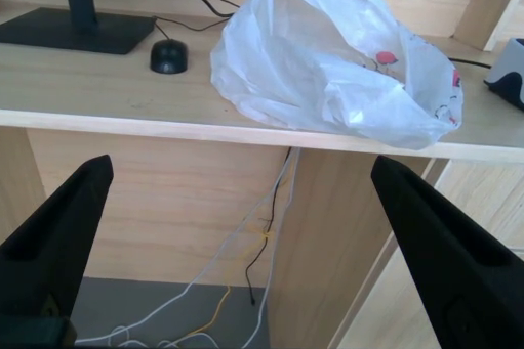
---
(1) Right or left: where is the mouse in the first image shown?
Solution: Left.
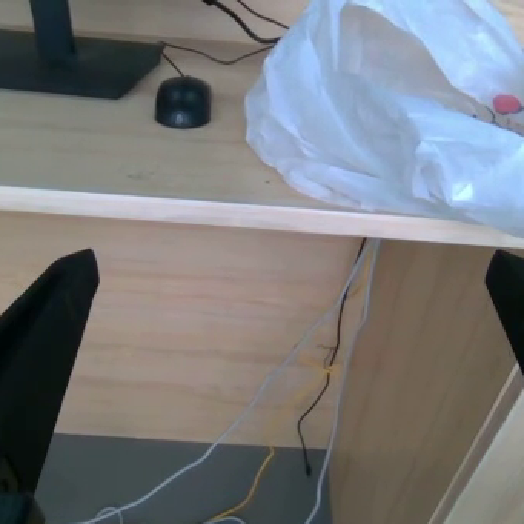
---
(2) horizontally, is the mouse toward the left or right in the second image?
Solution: Left.
